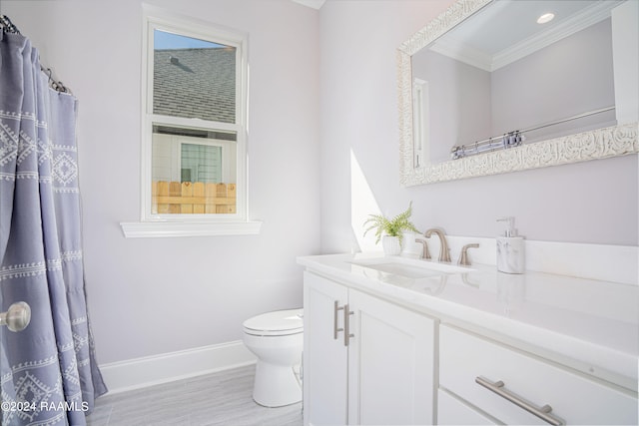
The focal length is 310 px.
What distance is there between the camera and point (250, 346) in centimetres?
172

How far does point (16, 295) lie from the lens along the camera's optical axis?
130cm

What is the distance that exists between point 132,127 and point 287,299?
5.21 feet

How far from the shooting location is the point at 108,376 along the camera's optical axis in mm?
1881

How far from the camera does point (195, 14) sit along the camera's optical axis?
7.05 feet

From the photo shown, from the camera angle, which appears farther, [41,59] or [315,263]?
[41,59]

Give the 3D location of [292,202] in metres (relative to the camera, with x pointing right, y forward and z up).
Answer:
(-0.21, 2.44, 0.09)

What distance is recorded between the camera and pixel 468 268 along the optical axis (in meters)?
1.16

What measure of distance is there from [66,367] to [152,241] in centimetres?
77

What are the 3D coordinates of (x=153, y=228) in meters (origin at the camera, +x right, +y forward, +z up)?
(-1.05, 1.99, -0.10)

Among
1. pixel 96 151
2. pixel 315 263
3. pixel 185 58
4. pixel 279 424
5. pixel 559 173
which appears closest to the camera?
pixel 559 173

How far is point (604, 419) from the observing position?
0.48 metres

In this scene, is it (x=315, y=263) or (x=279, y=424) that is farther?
(x=279, y=424)

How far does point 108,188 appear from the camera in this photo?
1897 mm

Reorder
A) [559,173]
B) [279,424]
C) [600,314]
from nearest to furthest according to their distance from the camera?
[600,314] < [559,173] < [279,424]

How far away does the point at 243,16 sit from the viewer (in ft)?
7.53

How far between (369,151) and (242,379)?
168 centimetres

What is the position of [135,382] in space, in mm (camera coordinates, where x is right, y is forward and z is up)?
(-1140, 1942, -1051)

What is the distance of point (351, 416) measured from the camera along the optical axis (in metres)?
1.08

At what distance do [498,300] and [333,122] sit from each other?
188 cm

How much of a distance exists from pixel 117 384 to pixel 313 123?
2208mm

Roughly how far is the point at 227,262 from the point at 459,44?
1.88m
